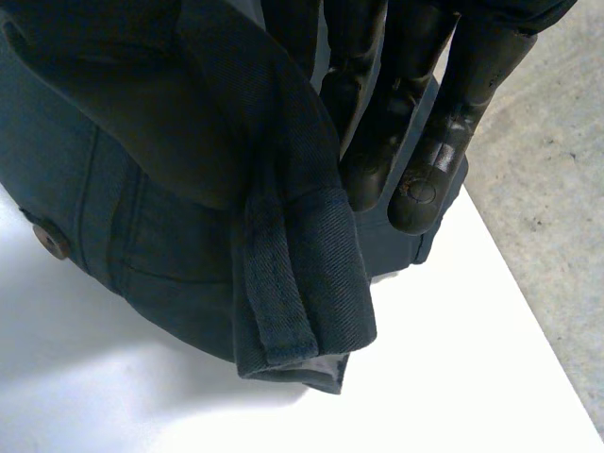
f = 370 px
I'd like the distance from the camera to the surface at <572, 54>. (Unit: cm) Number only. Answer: 57.9
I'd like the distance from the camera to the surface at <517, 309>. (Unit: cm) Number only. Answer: 60.2
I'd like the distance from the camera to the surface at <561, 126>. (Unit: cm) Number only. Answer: 59.5
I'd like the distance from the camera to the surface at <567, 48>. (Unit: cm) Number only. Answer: 58.2
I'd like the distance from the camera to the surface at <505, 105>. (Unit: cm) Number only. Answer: 64.2
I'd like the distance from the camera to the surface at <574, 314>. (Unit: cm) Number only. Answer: 60.1
